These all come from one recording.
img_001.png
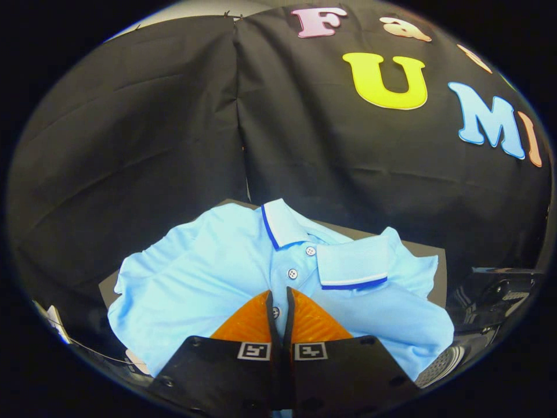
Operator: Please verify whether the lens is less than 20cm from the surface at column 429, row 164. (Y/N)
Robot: N
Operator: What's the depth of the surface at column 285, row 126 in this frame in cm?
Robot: 67.3cm
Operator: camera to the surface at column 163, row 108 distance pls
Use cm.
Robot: 48.9cm
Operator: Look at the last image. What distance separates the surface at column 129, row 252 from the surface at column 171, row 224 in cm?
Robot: 23.1cm
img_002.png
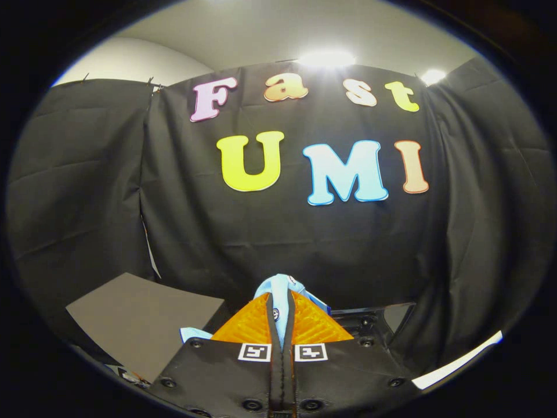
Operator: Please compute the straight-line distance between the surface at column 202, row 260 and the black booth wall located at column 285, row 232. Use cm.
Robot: 46.5cm
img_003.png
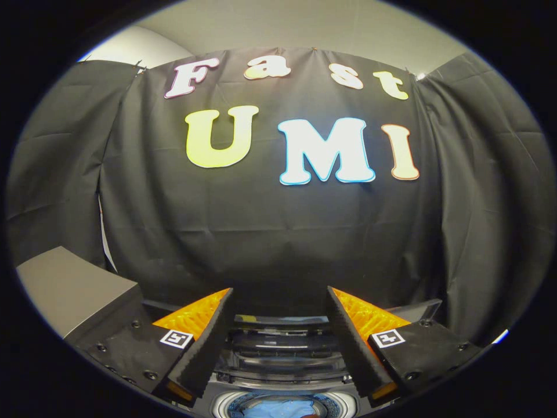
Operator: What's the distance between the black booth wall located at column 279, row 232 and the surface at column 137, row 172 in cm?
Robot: 69.1cm
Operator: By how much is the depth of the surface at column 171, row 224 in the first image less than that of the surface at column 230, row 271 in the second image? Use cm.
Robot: 25.1cm
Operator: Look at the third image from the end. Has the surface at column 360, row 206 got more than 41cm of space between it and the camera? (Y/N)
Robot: Y
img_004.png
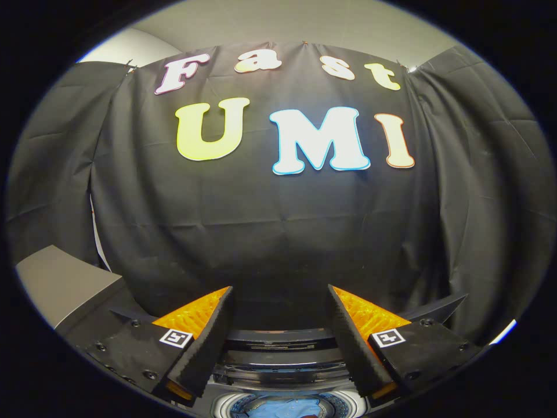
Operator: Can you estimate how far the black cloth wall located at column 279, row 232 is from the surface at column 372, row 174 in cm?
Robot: 43.1cm
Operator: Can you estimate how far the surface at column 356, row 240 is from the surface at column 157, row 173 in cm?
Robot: 83.8cm
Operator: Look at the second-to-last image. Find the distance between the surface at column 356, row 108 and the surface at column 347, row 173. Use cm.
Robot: 36.9cm
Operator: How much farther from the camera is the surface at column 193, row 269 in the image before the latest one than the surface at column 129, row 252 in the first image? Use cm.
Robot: 15.9cm
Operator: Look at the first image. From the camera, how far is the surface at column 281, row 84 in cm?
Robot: 58.4cm
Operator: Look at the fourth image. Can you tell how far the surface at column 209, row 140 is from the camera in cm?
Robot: 66.9cm
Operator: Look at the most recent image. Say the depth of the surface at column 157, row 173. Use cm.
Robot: 64.5cm
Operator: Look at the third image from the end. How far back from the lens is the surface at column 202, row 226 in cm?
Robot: 88.3cm
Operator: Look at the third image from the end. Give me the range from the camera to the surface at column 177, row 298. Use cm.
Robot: 34.6cm
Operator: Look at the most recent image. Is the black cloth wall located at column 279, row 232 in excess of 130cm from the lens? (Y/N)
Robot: N
